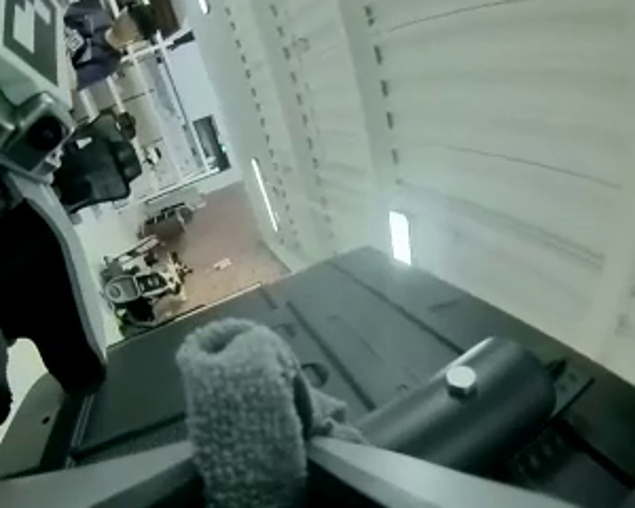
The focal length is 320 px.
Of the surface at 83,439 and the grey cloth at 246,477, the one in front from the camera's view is the grey cloth at 246,477.
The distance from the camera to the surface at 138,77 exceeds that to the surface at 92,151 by 1.79 m.
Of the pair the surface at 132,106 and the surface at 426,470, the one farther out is the surface at 132,106.
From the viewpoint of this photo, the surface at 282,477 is 0.07 m away.
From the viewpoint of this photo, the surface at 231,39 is 4.22 m away.
